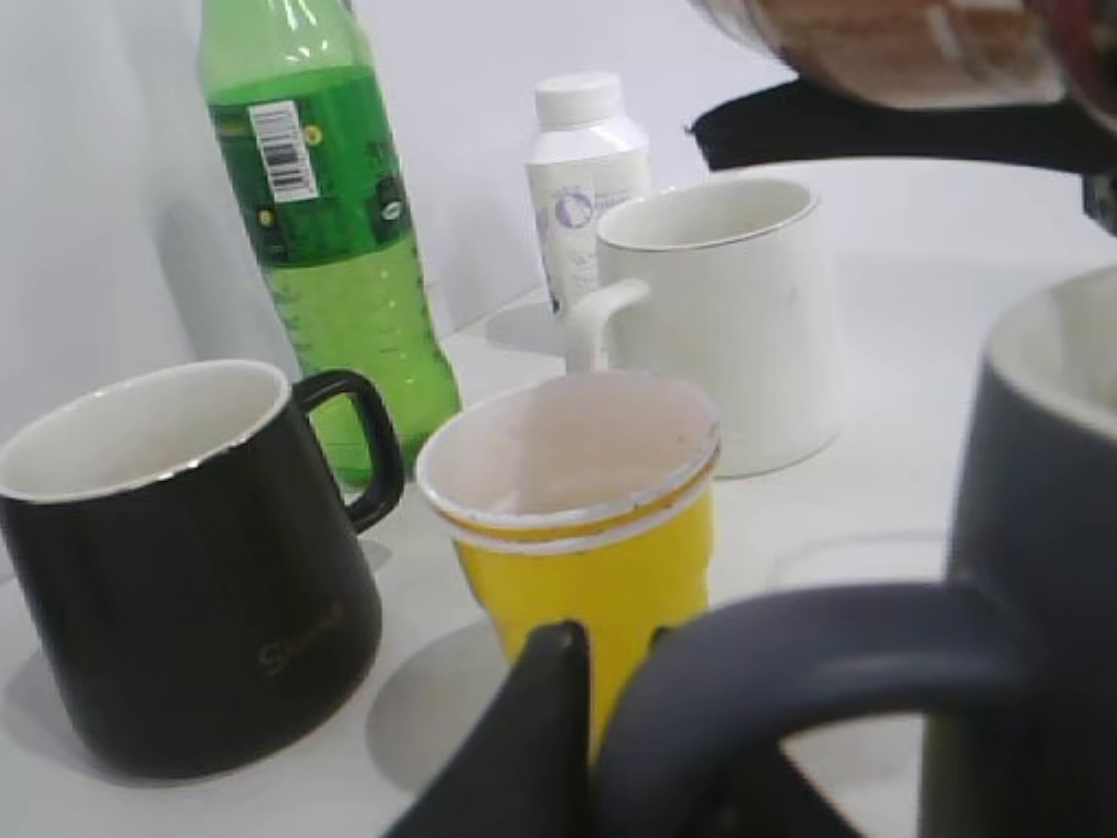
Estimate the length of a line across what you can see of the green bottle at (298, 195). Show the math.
Actual size ≈ 5.9 cm
Endpoints: (242, 211), (401, 169)
Size in pixels = √((401 − 242)² + (211 − 169)²) = 164 px
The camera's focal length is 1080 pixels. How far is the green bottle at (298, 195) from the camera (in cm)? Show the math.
Distance = focal length × actual size ÷ size in pixels = 1080 × 5.9 ÷ 164 = 38.9 cm
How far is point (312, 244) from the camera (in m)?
0.391
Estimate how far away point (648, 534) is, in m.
0.235
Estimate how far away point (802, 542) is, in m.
0.350
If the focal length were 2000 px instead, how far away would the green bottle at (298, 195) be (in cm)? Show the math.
Distance = focal length × actual size ÷ size in pixels = 2000 × 5.9 ÷ 164 = 72.0 cm
